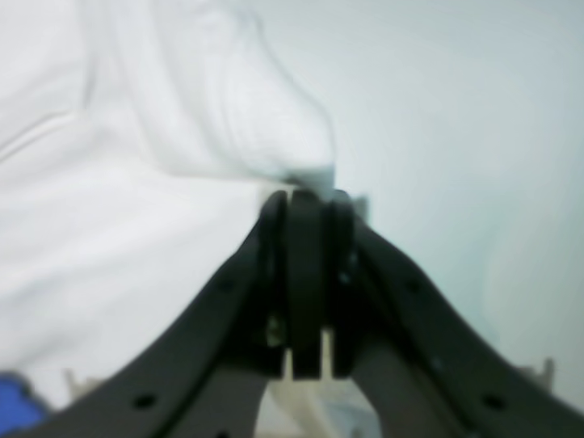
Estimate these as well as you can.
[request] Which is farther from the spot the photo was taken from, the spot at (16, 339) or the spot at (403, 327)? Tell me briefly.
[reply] The spot at (16, 339), by depth.
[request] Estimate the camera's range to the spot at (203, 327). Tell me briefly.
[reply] About 7.5 cm.
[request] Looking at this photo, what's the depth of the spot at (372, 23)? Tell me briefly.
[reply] About 15.2 cm from the camera.
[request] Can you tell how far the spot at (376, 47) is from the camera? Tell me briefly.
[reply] It's roughly 15.3 cm from the lens.
